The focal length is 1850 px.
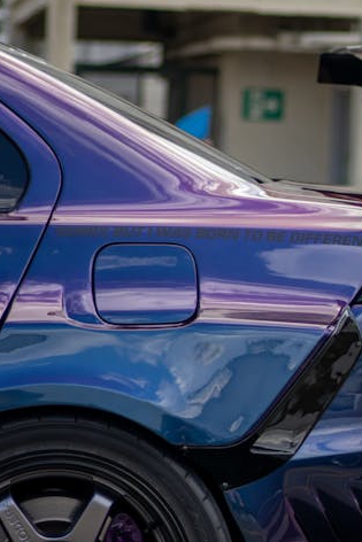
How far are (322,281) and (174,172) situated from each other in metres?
0.38

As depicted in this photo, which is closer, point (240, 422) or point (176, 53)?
point (240, 422)

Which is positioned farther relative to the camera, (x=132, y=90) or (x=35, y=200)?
(x=132, y=90)

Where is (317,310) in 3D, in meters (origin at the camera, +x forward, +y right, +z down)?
(3.66, 0.27, 0.08)

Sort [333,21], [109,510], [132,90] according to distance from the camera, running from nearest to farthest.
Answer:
[109,510] → [333,21] → [132,90]

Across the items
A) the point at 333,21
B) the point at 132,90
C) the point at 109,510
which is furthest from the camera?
the point at 132,90

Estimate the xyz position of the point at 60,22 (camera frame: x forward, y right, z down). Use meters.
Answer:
(25.66, -1.64, -3.39)

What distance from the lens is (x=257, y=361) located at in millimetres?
3603

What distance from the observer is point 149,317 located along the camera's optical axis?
3.60m

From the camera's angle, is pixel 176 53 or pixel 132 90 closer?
pixel 176 53

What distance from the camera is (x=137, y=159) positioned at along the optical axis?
12.4 ft

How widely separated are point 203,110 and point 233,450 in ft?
23.8

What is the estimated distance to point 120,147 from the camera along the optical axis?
12.4ft

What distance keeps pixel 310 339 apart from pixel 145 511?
18.4 inches

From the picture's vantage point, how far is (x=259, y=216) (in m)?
3.73

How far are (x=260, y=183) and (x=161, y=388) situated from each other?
630mm

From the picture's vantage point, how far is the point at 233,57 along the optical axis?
27.2 m

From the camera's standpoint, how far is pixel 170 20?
30.3m

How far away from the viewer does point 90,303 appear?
11.8 ft

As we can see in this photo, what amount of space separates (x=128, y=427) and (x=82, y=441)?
0.10 metres

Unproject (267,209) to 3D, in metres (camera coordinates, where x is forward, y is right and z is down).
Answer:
(3.75, 0.17, -0.12)

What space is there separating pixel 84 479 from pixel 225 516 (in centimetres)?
29

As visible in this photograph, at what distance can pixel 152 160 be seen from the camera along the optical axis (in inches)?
149
